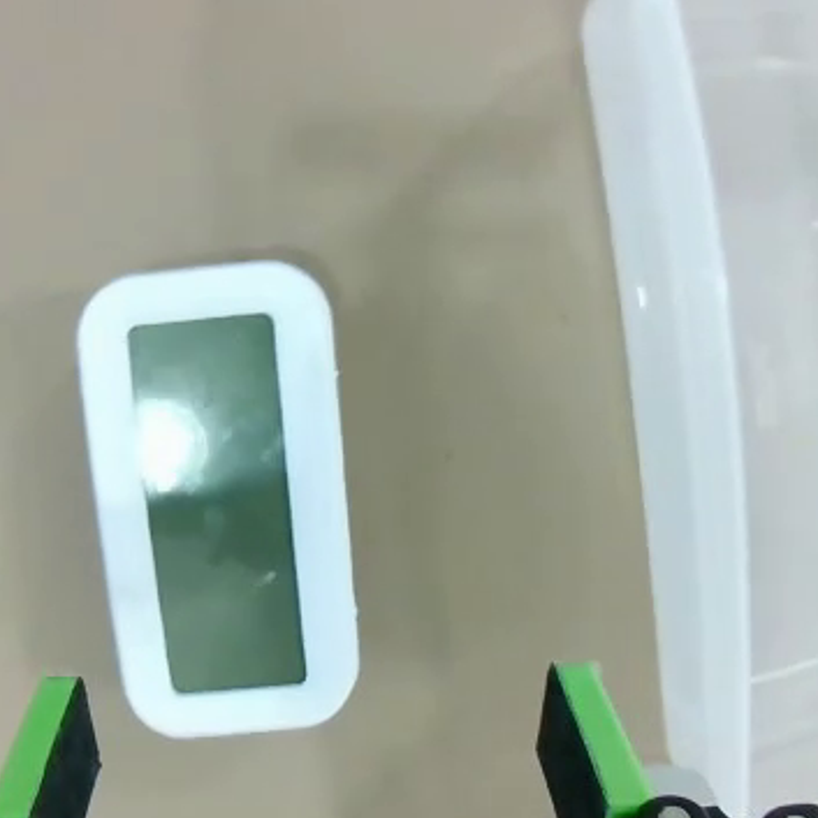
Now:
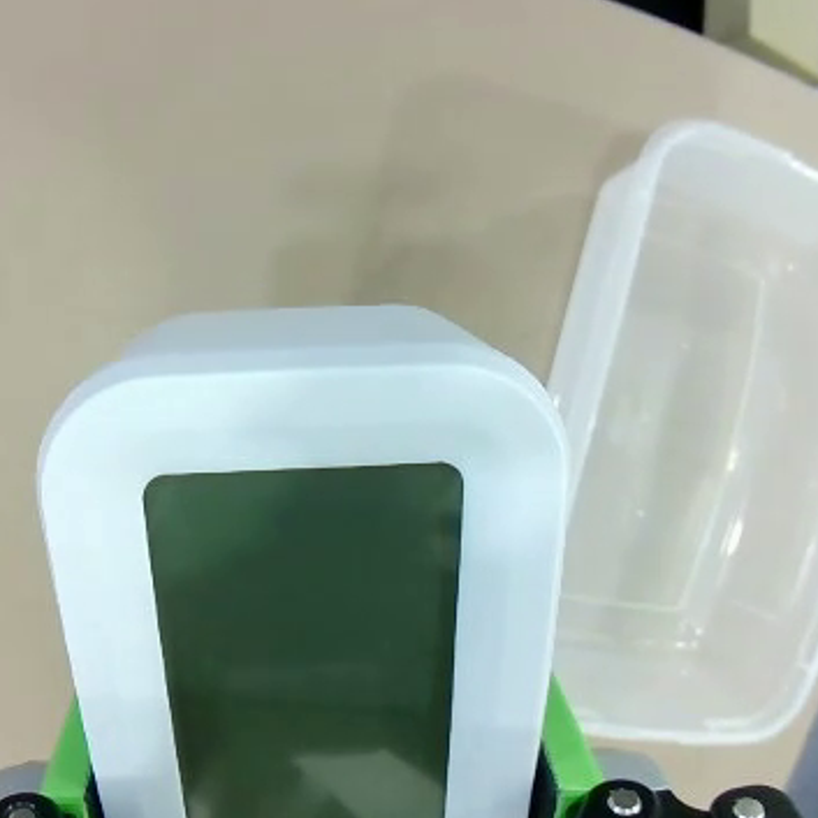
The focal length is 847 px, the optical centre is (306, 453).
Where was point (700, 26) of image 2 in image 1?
out of view
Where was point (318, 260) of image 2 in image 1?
hidden
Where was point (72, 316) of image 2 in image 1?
out of view
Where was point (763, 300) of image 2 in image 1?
out of view
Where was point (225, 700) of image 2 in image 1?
moved
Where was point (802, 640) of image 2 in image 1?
out of view
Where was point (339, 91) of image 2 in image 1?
[89, 68]
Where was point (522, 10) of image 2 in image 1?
out of view
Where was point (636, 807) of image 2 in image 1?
on the gripper
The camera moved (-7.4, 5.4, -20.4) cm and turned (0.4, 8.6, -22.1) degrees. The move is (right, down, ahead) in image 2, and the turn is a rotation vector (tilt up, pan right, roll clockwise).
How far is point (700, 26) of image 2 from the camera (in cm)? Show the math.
Same point in image 1: out of view, so can't triangulate
Depth by eye ≈ 127.1 cm
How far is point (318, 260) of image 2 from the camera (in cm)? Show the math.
Same point in image 1: hidden, so can't triangulate
Depth by eye ≈ 46.8 cm
